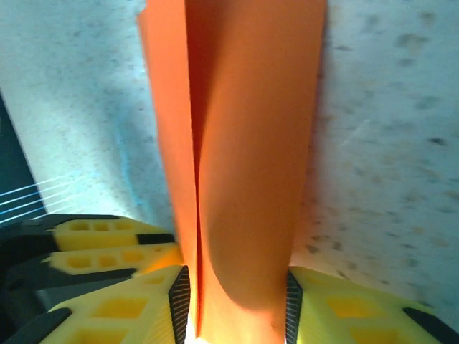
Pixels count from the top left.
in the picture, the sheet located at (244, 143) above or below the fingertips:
above
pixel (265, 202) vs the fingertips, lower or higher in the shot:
higher
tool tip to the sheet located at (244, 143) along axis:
19 mm
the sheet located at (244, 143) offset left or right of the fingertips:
right by 3 mm
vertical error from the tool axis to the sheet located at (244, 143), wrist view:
up by 41 mm
